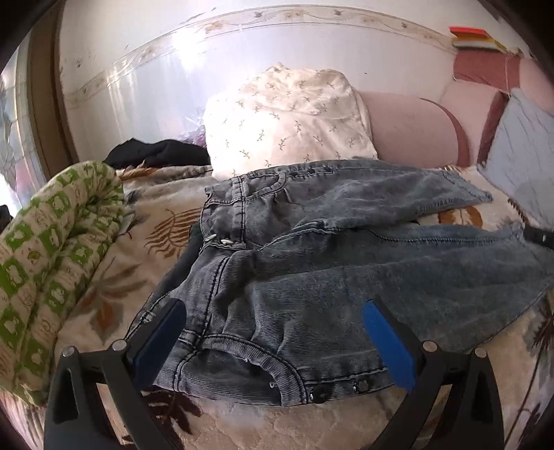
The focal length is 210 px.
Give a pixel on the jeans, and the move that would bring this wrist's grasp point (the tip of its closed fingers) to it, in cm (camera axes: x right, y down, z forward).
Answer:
(312, 277), offset (3.5, 0.0, 5.7)

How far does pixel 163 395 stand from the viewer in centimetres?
12.1

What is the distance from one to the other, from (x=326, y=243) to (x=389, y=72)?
82.5cm

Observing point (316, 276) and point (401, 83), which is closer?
point (316, 276)

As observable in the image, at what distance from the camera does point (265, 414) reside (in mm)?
114

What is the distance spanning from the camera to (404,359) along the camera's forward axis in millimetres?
59

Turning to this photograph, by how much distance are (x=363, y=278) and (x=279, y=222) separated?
0.135 m

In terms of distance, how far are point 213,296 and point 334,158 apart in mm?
356

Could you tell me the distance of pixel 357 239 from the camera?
0.220 metres

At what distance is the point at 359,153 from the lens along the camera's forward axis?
1.236ft

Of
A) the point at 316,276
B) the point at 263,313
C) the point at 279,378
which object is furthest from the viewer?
the point at 316,276

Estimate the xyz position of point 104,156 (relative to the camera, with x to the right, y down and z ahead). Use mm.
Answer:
(-843, -408, 755)

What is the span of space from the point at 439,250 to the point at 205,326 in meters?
0.261

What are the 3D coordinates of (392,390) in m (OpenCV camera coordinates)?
(0.091, 0.117, 0.113)

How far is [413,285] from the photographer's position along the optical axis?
172 mm

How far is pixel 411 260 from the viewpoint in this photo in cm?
18.7

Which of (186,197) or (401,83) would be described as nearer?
(186,197)

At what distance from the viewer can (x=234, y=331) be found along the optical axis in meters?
0.152
